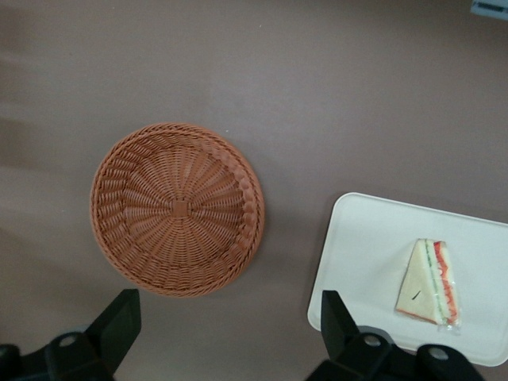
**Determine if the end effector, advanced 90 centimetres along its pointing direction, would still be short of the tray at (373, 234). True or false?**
False

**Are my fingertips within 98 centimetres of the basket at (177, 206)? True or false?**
True

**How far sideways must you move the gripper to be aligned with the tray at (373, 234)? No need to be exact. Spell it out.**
Right twenty-two centimetres

